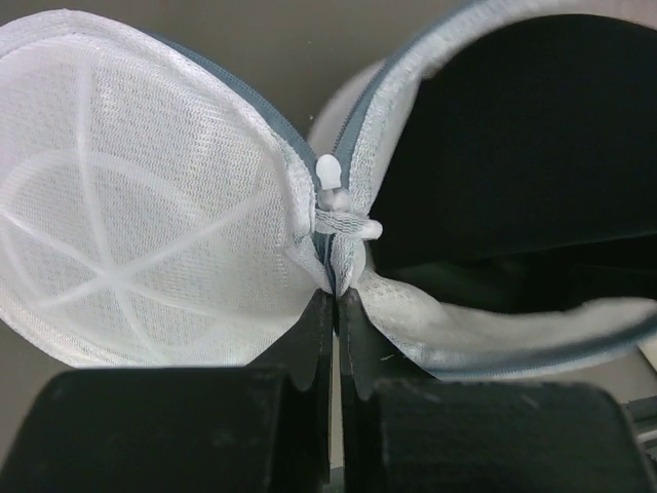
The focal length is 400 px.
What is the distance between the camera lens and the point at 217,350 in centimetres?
16.8

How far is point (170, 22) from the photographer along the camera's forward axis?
0.682ft

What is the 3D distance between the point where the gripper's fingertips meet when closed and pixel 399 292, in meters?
0.03

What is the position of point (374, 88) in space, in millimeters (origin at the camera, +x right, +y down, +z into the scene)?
(13, -50, 126)

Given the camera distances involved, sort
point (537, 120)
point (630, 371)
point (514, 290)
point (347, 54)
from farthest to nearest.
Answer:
1. point (630, 371)
2. point (347, 54)
3. point (514, 290)
4. point (537, 120)

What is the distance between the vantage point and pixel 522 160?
0.15m

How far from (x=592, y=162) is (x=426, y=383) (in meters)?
0.15

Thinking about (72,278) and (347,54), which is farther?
(347,54)

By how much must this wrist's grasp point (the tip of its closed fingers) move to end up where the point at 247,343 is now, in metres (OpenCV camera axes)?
(-0.036, 0.021, 0.016)

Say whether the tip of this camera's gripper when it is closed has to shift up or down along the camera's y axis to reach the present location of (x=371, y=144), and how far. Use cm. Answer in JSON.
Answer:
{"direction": "up", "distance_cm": 5.1}

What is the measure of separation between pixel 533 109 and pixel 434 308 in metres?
0.08

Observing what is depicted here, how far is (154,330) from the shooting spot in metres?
0.17

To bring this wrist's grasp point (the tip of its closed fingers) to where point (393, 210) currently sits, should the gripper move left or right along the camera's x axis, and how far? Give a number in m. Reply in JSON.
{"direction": "right", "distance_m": 0.024}

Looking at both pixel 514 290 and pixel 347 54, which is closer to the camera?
pixel 514 290

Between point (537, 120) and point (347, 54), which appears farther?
point (347, 54)

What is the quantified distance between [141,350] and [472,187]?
0.503ft

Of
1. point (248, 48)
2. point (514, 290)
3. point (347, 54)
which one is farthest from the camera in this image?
point (347, 54)

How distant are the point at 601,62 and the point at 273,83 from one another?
164 millimetres

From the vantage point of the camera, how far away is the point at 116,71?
0.452 ft

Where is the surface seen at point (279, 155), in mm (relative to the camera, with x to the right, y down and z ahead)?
(-18, -30, 133)

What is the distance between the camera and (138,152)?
14.6cm

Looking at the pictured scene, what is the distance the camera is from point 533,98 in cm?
14.6

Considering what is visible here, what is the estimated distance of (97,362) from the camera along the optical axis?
0.17m

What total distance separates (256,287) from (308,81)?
14.7 cm

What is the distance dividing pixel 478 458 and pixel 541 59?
0.15m

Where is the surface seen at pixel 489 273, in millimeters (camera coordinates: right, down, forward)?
(67, 11, 171)

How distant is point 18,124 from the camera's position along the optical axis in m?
0.14
